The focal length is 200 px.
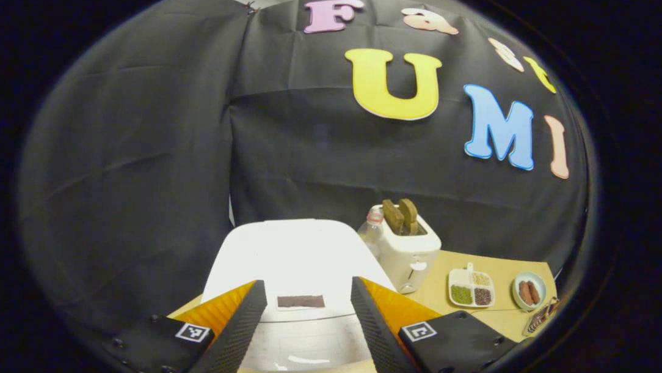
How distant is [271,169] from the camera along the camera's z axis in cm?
68.1

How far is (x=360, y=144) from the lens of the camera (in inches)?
22.04

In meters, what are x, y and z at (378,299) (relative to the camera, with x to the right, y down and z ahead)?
(0.036, 0.087, 0.111)

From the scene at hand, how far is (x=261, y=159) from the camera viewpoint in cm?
68.1

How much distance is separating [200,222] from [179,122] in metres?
0.46

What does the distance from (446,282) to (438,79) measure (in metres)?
0.66

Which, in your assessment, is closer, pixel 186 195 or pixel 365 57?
pixel 365 57

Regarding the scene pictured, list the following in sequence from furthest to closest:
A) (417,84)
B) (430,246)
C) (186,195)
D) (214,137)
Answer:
(214,137)
(186,195)
(417,84)
(430,246)

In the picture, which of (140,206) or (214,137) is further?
(214,137)

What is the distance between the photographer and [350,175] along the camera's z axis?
0.59 meters

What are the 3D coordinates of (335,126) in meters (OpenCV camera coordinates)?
(0.017, -0.206, 0.569)

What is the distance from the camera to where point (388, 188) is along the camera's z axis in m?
0.57

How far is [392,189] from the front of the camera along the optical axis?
0.56m

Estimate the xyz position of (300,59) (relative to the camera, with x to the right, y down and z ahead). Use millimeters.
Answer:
(-88, -509, 538)

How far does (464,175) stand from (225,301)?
2.013 feet

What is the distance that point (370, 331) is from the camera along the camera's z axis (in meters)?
0.09

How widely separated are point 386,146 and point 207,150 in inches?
25.65

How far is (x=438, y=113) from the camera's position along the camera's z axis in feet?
1.48

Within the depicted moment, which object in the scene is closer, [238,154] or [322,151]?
[322,151]

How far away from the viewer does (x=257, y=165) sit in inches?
27.31

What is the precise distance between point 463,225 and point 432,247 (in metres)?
0.27

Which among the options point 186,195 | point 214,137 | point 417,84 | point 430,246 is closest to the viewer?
point 430,246

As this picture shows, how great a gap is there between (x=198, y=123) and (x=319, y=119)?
0.47 metres
